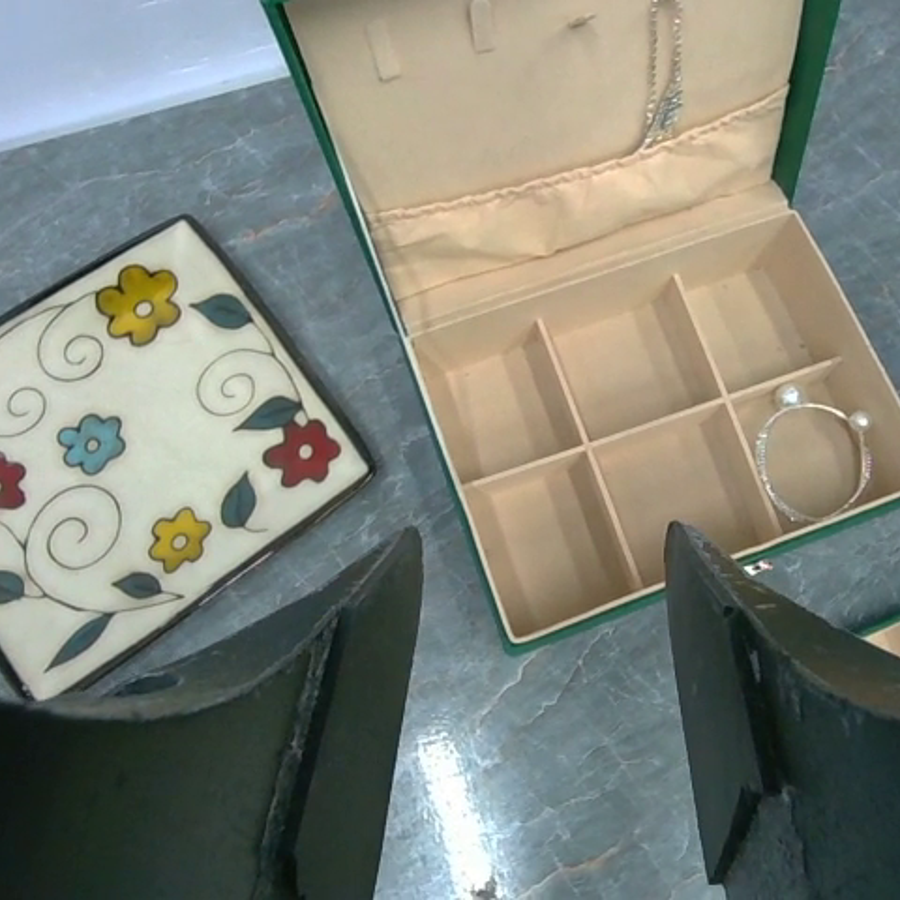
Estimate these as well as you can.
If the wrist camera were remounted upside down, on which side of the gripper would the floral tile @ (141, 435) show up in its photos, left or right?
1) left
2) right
2
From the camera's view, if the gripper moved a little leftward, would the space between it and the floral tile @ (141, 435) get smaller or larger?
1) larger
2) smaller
2
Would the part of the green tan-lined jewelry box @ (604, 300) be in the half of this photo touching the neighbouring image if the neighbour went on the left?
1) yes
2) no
2
